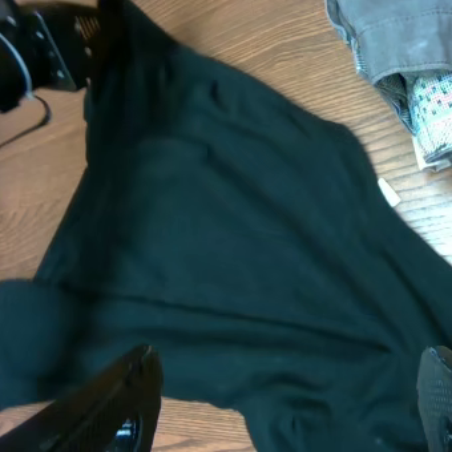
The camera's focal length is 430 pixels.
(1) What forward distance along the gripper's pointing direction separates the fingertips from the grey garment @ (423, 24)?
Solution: about 202 mm
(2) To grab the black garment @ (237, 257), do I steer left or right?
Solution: left
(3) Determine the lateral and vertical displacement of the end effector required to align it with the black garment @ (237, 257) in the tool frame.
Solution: 53 mm left, 147 mm down
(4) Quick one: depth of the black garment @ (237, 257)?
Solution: about 426 mm
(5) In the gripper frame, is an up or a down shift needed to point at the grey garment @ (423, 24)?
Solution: up
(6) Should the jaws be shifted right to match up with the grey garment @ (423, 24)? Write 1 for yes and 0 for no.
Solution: 1
